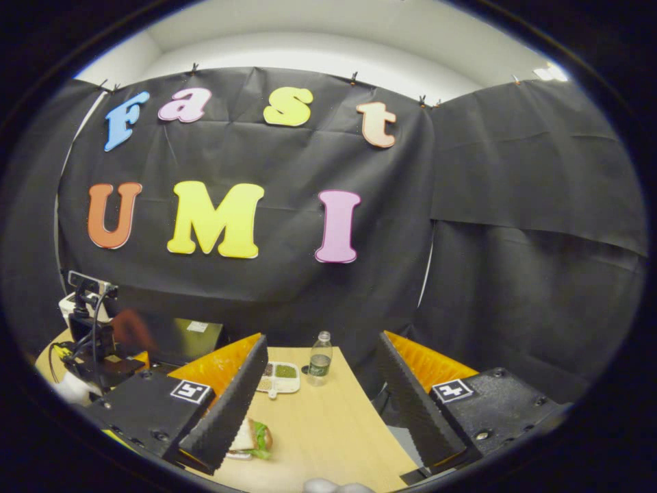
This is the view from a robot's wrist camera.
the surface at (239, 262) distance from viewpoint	0.744 metres
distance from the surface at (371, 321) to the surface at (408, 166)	0.799 metres
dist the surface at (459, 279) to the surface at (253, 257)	0.781 metres
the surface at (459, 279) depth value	0.738 metres
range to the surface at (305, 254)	0.804 metres
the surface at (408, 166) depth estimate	0.898 metres
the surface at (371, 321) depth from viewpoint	0.897 metres
